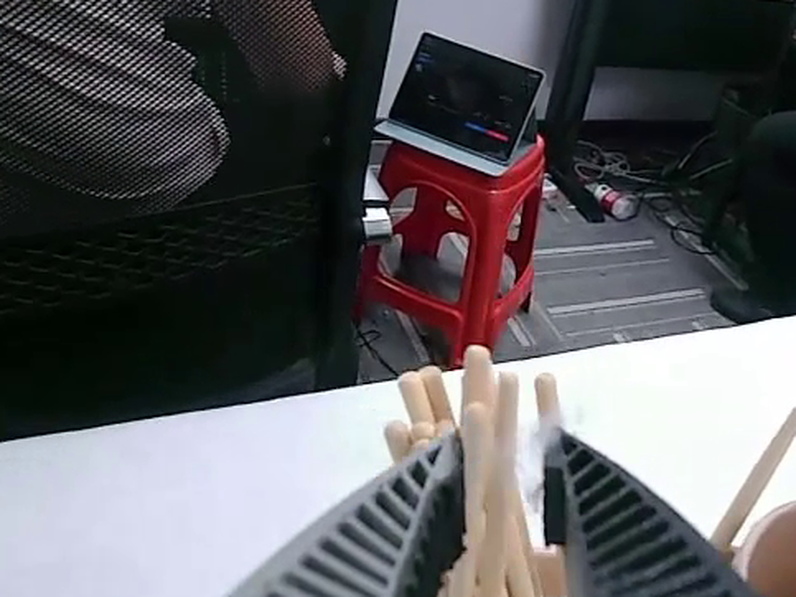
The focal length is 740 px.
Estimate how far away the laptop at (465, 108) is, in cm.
134.1
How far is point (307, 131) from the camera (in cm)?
64.3
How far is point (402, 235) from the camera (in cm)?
170.7
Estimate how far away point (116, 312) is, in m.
0.622
